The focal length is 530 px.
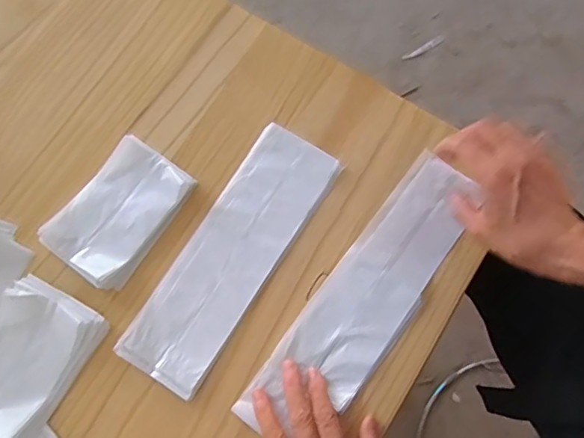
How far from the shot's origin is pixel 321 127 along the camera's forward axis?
0.514 metres

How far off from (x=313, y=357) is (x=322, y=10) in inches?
35.42

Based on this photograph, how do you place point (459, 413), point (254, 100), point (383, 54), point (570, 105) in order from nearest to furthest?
point (254, 100) → point (459, 413) → point (570, 105) → point (383, 54)

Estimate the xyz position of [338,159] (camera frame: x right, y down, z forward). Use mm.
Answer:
(45, -57, 507)

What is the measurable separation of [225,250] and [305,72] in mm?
192

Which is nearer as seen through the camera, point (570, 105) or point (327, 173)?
point (327, 173)

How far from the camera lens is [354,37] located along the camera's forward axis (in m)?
1.136

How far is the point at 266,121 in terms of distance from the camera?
0.520 m

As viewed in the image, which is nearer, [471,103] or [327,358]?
[327,358]

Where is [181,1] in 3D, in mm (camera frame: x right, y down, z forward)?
(-116, -229, 562)

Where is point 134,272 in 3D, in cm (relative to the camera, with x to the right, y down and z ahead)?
(-14.6, 5.0, 49.9)

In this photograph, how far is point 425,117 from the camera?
1.702 feet

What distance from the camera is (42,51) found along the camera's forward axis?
56.6cm

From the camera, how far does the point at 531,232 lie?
377 millimetres

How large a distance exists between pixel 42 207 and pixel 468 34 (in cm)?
87.7

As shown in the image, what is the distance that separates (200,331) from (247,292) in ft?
0.175

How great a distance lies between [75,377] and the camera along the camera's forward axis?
47.1 centimetres

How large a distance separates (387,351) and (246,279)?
5.65 inches

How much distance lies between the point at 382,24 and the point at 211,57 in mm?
664

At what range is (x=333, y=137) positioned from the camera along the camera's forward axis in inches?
20.17

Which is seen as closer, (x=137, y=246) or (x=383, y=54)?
(x=137, y=246)

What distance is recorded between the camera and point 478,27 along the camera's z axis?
105.2 centimetres

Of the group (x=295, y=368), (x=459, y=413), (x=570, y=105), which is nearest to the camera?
(x=295, y=368)
